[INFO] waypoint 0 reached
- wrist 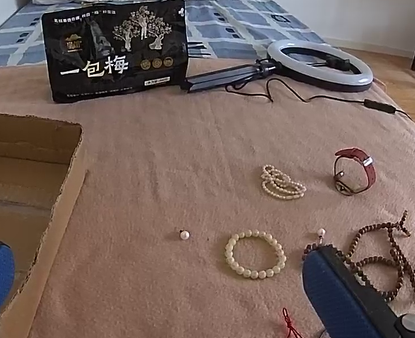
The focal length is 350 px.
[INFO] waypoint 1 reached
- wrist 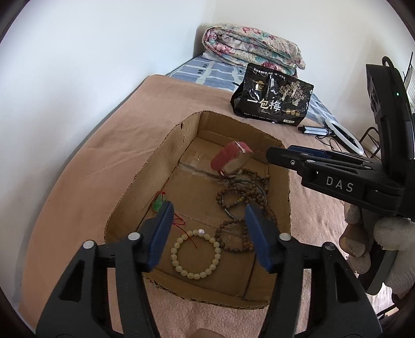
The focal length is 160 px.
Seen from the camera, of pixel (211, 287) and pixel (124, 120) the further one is pixel (124, 120).
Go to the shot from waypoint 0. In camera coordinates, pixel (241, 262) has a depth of 33.2 centimeters.
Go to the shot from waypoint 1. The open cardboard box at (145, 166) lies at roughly 17.4 centimeters from the camera.
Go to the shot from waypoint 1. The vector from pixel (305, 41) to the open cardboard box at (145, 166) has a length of 173.5 centimeters.
